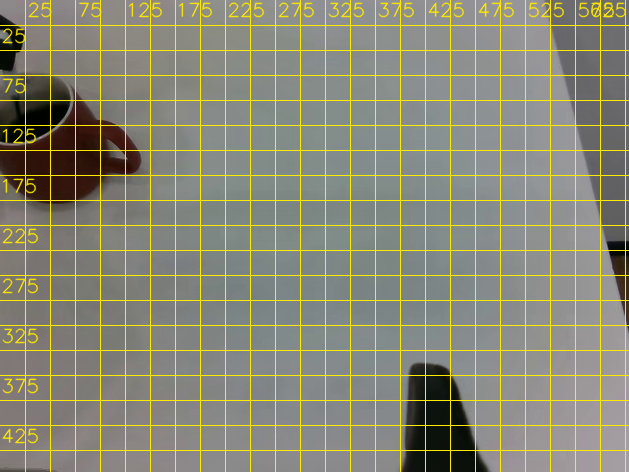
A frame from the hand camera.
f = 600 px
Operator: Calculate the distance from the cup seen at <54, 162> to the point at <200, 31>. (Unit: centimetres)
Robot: approx. 25 centimeters
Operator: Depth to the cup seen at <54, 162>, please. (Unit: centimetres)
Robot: approx. 52 centimeters
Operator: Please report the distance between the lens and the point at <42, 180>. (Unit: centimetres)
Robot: approx. 53 centimeters
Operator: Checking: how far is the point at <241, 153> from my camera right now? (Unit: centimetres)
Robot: approx. 60 centimeters
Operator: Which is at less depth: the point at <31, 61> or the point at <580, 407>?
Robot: the point at <580, 407>
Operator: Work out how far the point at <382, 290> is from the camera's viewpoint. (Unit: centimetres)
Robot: approx. 53 centimeters
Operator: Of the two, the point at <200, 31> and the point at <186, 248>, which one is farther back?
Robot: the point at <200, 31>
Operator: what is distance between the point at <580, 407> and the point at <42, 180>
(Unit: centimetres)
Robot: approx. 49 centimeters
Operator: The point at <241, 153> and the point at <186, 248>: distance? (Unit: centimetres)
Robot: approx. 12 centimeters
